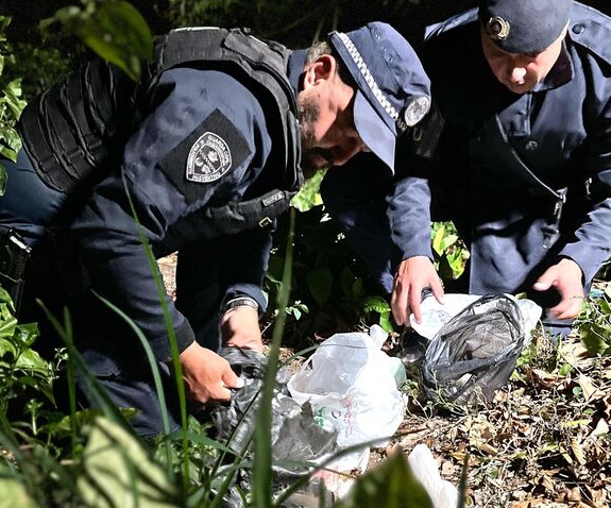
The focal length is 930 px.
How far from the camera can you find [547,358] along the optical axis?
340cm

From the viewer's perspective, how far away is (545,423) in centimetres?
306

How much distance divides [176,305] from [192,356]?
34.4 inches

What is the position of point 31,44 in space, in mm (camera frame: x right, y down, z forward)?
(-2449, -1874, 8313)

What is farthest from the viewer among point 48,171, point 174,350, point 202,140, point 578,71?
point 578,71

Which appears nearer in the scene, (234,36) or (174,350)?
(174,350)

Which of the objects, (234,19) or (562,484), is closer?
(562,484)

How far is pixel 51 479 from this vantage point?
128cm

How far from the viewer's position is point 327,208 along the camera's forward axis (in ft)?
13.4

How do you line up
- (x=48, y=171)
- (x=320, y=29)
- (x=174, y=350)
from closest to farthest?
1. (x=174, y=350)
2. (x=48, y=171)
3. (x=320, y=29)

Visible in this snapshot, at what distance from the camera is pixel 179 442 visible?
248 centimetres

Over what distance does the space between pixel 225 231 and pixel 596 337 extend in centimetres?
149

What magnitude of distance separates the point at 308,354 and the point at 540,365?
3.11 ft

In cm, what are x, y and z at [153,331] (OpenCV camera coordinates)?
(-44, 22, 270)

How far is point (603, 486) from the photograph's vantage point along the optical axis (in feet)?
9.10

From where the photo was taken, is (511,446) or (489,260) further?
(489,260)

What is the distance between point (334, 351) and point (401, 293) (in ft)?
1.50

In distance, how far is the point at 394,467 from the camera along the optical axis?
945 millimetres

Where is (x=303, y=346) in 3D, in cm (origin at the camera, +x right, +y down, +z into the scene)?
(-1, 40, 400)

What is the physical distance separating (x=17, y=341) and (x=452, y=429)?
1489 mm

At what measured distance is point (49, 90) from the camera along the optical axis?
3.05 metres

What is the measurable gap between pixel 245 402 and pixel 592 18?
207cm

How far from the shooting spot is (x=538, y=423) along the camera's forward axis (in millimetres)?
3080
